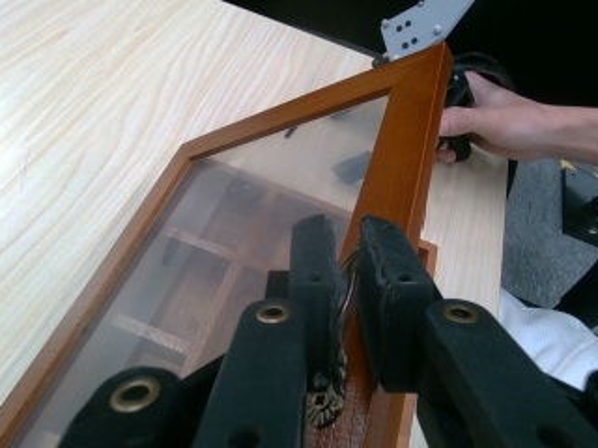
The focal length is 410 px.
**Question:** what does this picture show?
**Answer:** it shows a black two-fingered gripper at the wooden frame of a clear-lidded box on a pale wood table, with a person's hand nearby.

**Question:** How much more depth does the spot at pixel (x=70, y=124) have than the spot at pixel (x=90, y=236)? (in centimeters) No need to be exact.
**Answer:** 5

**Question:** How far away from the viewer does the spot at pixel (x=412, y=271) sit? (in centimeters) No need to be exact.
**Answer:** 8

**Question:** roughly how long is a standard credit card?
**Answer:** a credit card is about 8.6 centimeters long.

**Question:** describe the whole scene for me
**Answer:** a black gripper is at a brown wooden box with a clear lid and divided compartments, which sits on a light wood-grain table. on the right, someone's hand is holding something black, with a grey metal piece with holes near the top. past the table edge there's a grey floor and some white fabric.

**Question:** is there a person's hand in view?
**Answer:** yes, a hand is reaching in from the right side.

**Question:** Does the spot at pixel (x=230, y=84) appear closer to the camera than the spot at pixel (x=283, y=361) in this picture?
**Answer:** no

**Question:** Which is closer to where the photo was taken from, the point at (x=326, y=407) or the spot at pixel (x=466, y=292)?
**Answer:** point at (x=326, y=407)

